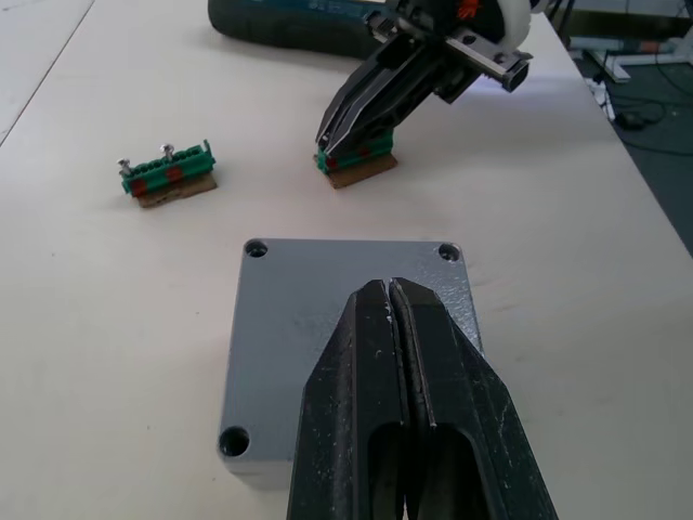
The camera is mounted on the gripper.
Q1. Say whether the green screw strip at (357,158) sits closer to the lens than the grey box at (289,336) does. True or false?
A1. false

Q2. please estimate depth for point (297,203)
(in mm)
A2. Maybe 240 mm.

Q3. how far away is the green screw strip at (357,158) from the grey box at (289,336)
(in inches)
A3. Around 5.8 in.

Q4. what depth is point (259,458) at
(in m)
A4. Roughly 0.110 m.

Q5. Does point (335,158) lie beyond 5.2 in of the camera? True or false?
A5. true

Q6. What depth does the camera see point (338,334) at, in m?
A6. I'd estimate 0.075 m.

